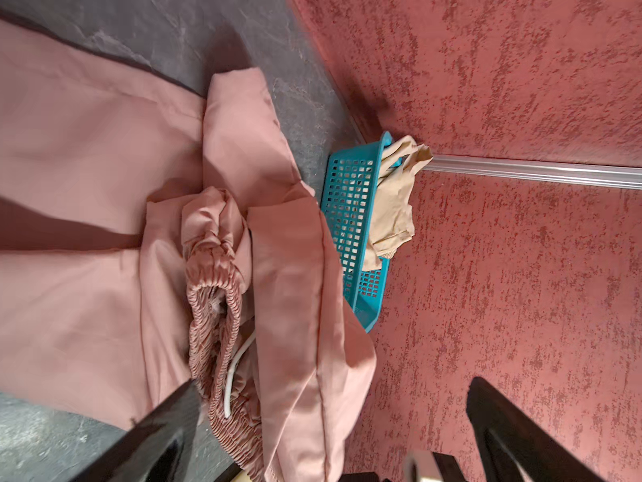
So how far away from us is pixel (516, 171) in this picture? Answer: 25.4 inches
distance from camera to pixel (129, 266)? Answer: 7.8 inches
Is pixel (537, 27) nearer to the camera than pixel (609, 155), or the other way round? Answer: pixel (537, 27)
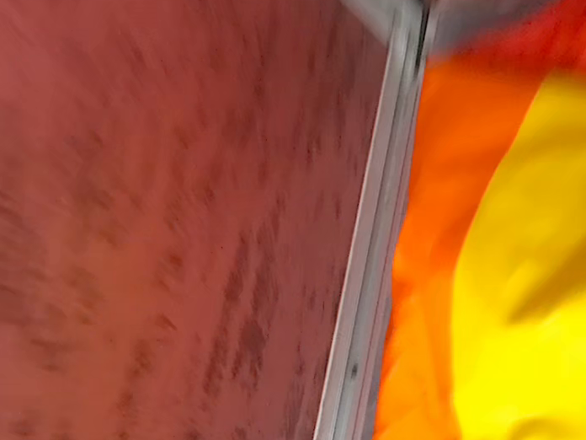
So how far away from us is pixel (483, 99) in this picture? Answer: 9.7 inches
distance from camera to pixel (269, 388)? Answer: 12.2 inches
Is pixel (178, 272) nearer to the camera than pixel (360, 250), or the other way round? Answer: pixel (178, 272)
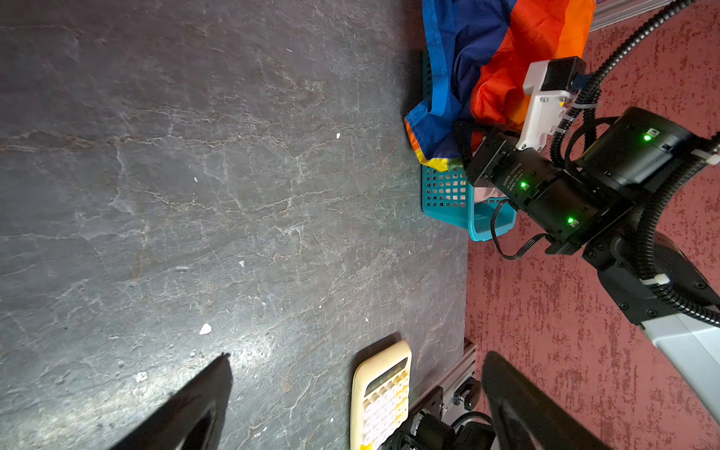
So how far away from us is pixel (478, 297) in this picture? Answer: 27.7 inches
distance from camera to pixel (335, 251)? Answer: 12.8 inches
Is pixel (643, 174) nearer to the camera than pixel (128, 341), or the other way round? Answer: pixel (128, 341)
